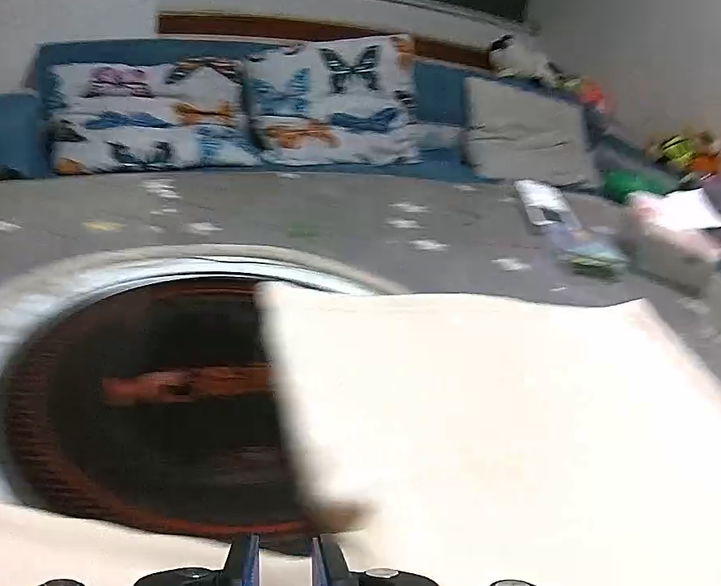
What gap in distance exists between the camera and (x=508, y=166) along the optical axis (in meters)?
2.263

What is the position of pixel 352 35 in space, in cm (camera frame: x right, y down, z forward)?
(-0.4, -114.7, 247.7)

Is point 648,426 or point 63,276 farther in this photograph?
point 63,276

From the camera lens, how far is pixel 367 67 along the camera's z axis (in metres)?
2.022

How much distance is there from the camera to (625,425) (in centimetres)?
29.4

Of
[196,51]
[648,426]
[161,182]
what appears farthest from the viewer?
[196,51]

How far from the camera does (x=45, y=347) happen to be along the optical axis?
28.0 cm

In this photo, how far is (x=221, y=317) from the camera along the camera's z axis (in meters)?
0.334

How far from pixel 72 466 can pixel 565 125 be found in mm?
2554

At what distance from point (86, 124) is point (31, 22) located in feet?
1.707

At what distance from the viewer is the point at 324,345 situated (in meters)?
0.307

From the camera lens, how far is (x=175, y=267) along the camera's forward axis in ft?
1.245

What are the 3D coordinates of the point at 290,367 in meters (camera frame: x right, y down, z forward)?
(-0.033, 0.036, 0.286)

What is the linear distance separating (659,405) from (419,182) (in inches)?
15.46

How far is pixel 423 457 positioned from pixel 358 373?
61 mm

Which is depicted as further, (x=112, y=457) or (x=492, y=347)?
(x=492, y=347)

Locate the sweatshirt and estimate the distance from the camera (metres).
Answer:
[521, 400], 0.297 metres

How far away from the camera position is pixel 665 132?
2.398 meters
